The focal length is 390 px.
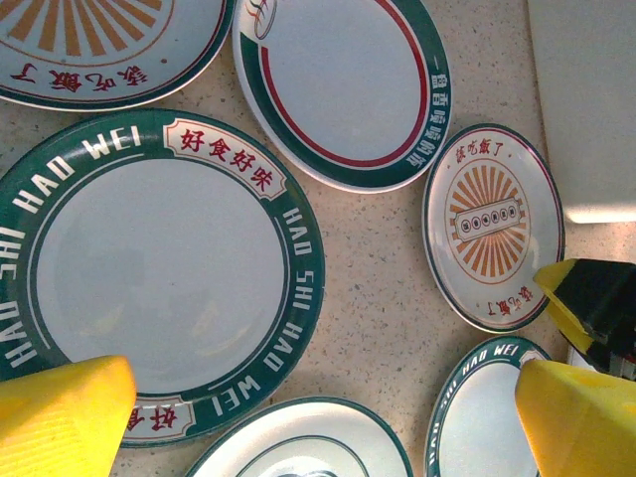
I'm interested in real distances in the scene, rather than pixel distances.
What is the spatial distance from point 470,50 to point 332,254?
0.241m

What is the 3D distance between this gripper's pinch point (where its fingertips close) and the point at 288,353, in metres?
0.150

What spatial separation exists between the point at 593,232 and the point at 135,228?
18.27 inches

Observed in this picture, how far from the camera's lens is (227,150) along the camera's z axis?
0.756 feet

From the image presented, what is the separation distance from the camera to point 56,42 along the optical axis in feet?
0.657

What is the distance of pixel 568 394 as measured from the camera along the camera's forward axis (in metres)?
0.075

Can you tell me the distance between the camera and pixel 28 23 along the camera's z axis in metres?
0.196

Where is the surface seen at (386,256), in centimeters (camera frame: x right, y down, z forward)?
(5.2, 1.4, 29.6)

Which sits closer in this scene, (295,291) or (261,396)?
(261,396)

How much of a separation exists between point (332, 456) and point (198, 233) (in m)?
0.174

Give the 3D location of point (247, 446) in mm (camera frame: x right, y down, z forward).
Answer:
(-42, 124, 228)

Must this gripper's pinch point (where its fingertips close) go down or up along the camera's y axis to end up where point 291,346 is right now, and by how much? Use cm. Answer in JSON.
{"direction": "down", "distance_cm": 3.3}

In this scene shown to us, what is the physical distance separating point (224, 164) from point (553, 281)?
28.0 centimetres

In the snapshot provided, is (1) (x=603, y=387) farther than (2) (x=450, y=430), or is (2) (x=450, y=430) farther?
(2) (x=450, y=430)

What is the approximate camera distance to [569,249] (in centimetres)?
40.6

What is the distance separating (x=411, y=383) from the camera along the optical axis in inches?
11.78

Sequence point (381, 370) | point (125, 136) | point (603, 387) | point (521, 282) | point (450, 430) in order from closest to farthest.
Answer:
point (603, 387), point (125, 136), point (381, 370), point (450, 430), point (521, 282)

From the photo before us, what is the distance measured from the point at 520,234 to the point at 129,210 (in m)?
0.336

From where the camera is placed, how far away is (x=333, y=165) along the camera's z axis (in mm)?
266

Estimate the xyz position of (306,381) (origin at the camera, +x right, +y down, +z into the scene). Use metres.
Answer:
(-0.008, 0.096, 0.259)

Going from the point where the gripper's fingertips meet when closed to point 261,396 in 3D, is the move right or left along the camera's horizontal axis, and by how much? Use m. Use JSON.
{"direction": "left", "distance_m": 0.034}

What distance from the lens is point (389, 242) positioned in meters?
0.298

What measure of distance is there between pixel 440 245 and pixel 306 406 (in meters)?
0.166

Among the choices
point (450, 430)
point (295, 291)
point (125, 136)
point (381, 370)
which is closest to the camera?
point (125, 136)

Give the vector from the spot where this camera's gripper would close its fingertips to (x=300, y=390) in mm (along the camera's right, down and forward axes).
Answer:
(-13, 67, 163)

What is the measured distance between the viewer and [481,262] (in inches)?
13.41

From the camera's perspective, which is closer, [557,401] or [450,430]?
[557,401]
